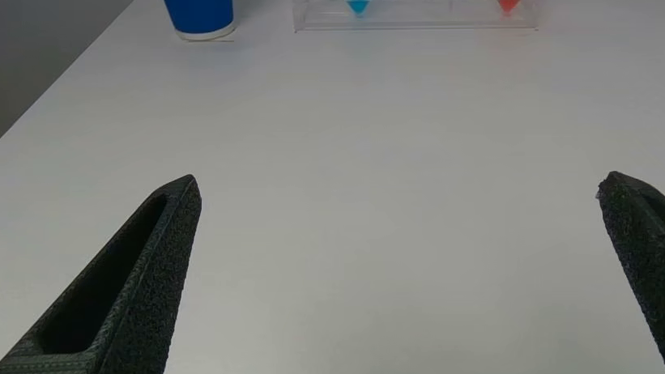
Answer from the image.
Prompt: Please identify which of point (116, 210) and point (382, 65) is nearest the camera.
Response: Point (116, 210)

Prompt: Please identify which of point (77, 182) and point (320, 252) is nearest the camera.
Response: Point (320, 252)

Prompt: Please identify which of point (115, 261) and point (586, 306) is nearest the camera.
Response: Point (115, 261)

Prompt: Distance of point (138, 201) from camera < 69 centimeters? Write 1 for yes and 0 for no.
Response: 1

